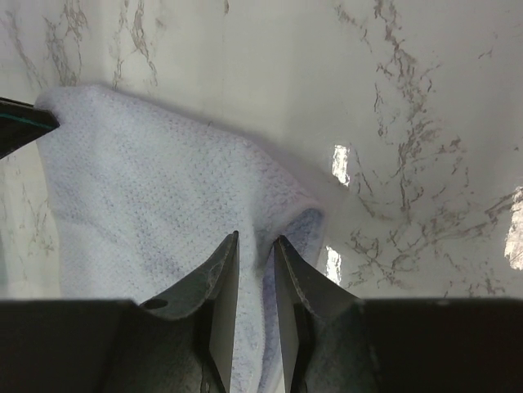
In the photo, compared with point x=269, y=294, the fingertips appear higher.
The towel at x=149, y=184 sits 4.0 inches from the gripper's fingertips.
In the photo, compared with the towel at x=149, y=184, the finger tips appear lower.
